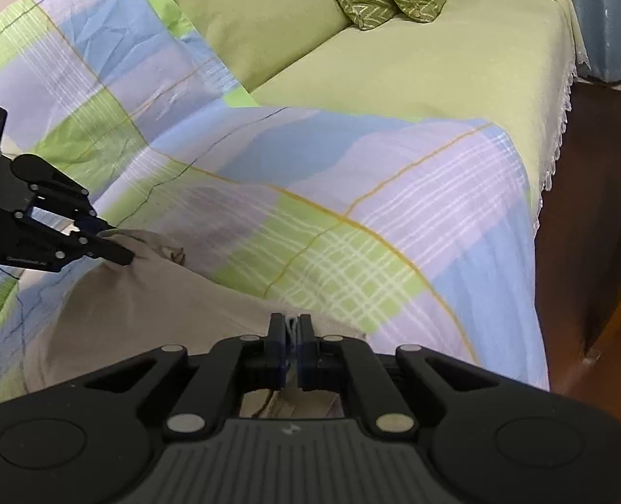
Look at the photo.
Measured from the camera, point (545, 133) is 0.455 meters away.
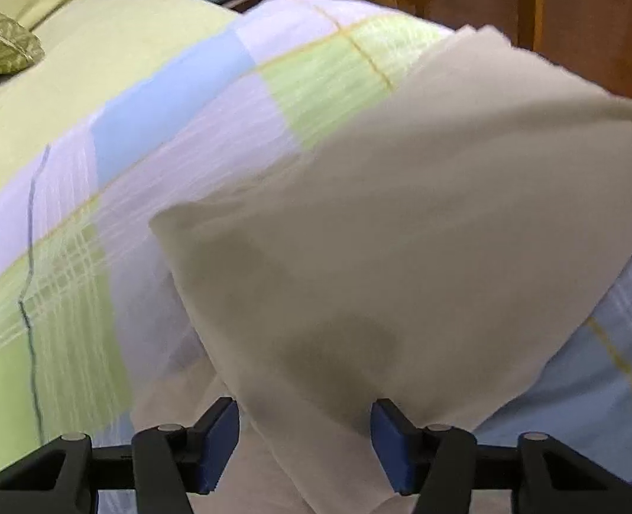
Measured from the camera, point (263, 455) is 0.146 meters away.
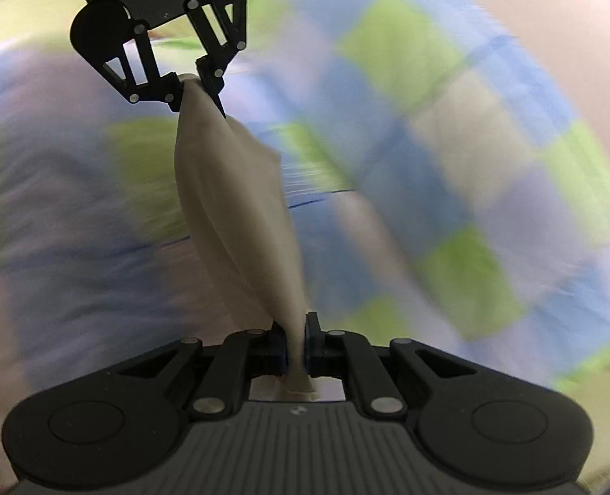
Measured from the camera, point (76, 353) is 0.139 meters away.
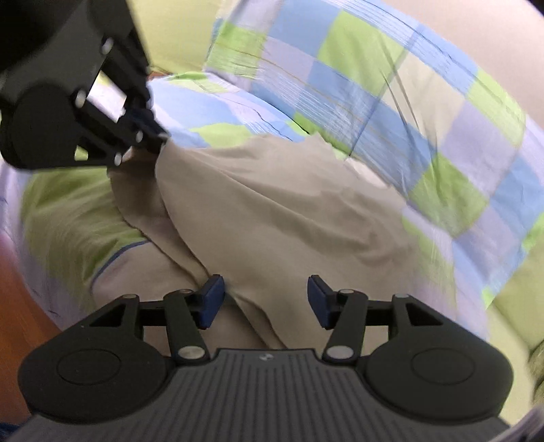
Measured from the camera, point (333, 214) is 0.327 meters away.
